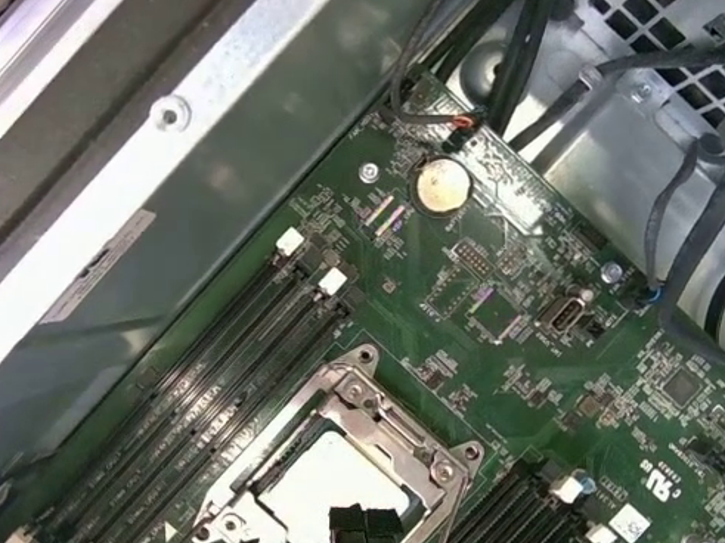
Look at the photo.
**Estimate the real-world distance between the spot at pixel column 71, row 356 and the cpu at column 324, row 490. In mm, please. A rough figure will do.**
110 mm

**how far the spot at pixel column 325, row 70 from the spot at pixel column 110, row 28
In mm, please. A rough figure will do.**
82 mm

**So how far away from us is the spot at pixel column 575, row 214 in this picture in mm? A rough figure will do.**
235 mm

**From where this photo was taken, how far away is the cpu at column 324, row 490 in mm? A rough figure will do.**
218 mm

